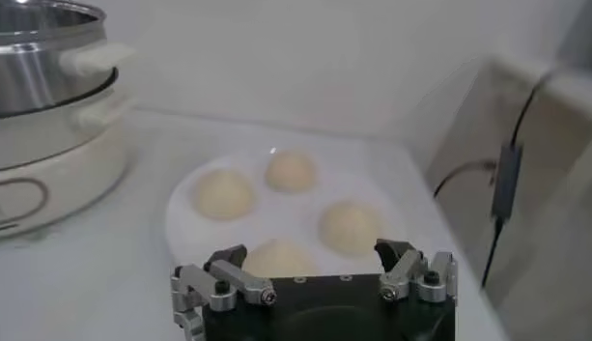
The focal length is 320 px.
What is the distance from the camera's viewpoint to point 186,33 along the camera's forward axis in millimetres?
602

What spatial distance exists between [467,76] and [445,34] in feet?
0.30

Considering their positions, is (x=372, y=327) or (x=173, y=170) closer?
(x=372, y=327)

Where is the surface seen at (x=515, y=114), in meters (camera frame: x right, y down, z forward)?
(0.429, -0.110, 0.623)

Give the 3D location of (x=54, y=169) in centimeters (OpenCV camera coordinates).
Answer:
(-27.5, -0.1, 36.2)

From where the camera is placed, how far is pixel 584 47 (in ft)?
1.83

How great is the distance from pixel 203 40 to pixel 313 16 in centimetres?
21.1

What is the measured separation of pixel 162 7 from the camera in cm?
58.3

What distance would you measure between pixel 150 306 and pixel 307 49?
48.7cm

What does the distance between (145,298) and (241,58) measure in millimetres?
455

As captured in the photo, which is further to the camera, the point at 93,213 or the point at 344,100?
the point at 344,100

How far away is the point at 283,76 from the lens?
2.057 ft

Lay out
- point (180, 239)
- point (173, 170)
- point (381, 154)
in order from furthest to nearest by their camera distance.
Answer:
point (381, 154) > point (173, 170) > point (180, 239)

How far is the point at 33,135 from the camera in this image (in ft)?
1.10

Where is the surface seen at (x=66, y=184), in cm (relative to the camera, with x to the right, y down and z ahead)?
(-27.5, 1.7, 38.0)

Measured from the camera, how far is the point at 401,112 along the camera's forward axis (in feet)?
2.11

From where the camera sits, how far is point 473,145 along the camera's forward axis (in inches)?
26.06

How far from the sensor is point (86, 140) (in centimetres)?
38.5

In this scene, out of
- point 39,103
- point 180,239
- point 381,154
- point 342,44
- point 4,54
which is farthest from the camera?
point 381,154

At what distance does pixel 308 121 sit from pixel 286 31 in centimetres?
17.8

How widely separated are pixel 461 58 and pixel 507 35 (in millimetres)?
80

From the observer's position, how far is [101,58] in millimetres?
343

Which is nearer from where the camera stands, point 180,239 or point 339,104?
point 180,239
